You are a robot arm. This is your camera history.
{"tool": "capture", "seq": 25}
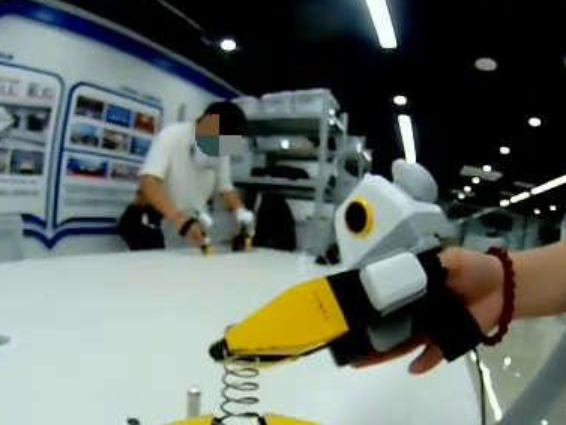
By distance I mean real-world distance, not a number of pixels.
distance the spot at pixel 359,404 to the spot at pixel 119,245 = 2564 millimeters
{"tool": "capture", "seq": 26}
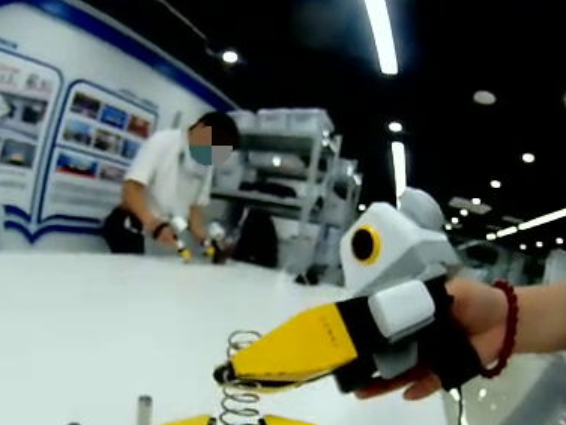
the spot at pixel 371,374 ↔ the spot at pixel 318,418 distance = 200 millimeters
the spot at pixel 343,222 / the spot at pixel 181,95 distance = 2219 millimeters
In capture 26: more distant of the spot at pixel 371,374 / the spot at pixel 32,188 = the spot at pixel 32,188
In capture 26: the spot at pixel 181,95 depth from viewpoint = 2966 millimeters
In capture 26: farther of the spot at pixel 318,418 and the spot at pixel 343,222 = the spot at pixel 343,222
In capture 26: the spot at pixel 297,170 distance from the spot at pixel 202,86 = 1581 millimeters
